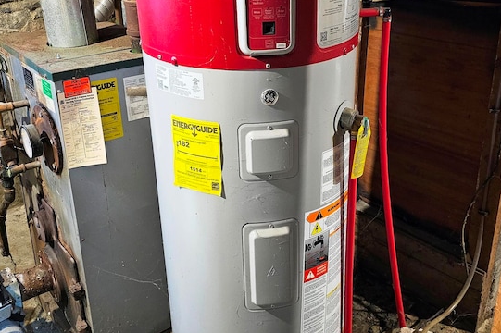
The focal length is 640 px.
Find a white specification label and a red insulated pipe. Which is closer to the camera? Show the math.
White specification label: pixel (320, 291), depth ≈ 190.2 cm
Red insulated pipe: pixel (383, 166), depth ≈ 216.4 cm
Compare the depths: 190.2 < 216.4
Answer: white specification label
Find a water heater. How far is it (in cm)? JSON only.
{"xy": [250, 141], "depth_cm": 164.2}
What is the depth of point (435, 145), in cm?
267.0
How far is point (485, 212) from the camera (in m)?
2.535
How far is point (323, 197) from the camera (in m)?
1.803
